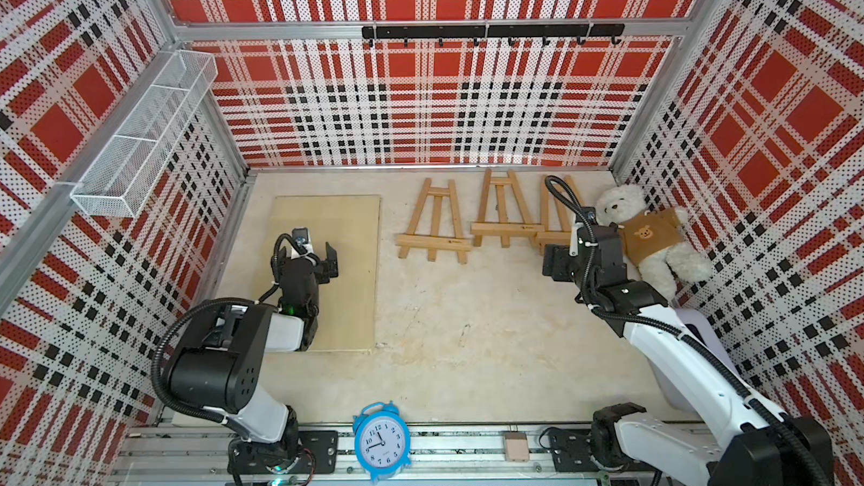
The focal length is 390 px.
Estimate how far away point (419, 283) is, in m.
0.987
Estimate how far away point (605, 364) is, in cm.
85.6
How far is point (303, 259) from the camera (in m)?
0.760
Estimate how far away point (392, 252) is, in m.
1.041
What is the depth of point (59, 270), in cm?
63.1
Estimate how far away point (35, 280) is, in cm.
59.2
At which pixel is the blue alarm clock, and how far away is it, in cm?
(382, 433), 75.0 cm
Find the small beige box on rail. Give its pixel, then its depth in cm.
(516, 443), 74.8 cm
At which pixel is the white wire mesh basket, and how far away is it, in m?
(120, 174), 0.707 m
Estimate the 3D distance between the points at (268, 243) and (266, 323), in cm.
56.1
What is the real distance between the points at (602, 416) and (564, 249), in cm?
28.9
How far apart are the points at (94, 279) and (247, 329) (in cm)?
41.2
